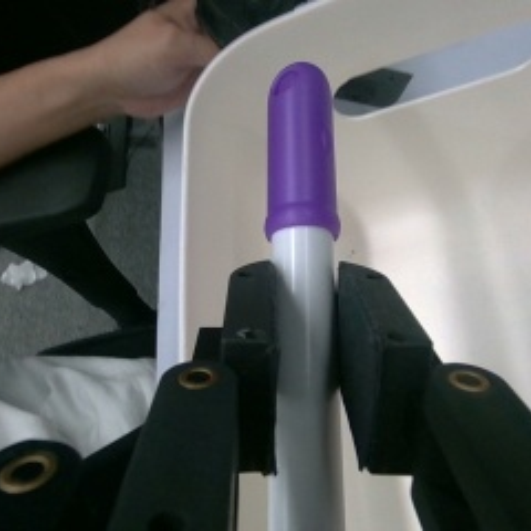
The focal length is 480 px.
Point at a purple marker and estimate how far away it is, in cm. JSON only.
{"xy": [304, 226], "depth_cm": 10.2}
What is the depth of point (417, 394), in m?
0.07
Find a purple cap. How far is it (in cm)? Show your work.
Pixel: (304, 198)
Edge pixels: (268, 150), (332, 150)
Size in the image = 332 - 268 = 64 px
Real size: about 1.5 cm
Depth = focal length * real size / size in the image = 480 * 1.5 / 64 = 11.2 cm
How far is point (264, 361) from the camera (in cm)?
7.4
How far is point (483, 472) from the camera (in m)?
0.05
